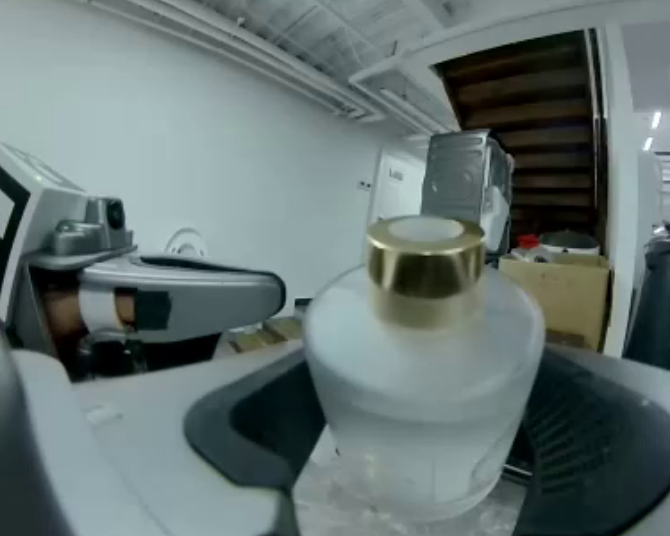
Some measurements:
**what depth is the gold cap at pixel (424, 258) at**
0.05 m

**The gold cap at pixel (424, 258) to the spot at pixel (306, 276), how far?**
3.03 m

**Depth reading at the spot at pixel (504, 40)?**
1.09 m

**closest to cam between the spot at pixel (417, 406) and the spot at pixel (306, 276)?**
the spot at pixel (417, 406)

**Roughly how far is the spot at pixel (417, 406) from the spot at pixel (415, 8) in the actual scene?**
2.02 m

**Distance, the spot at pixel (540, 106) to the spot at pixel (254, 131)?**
2.56 m

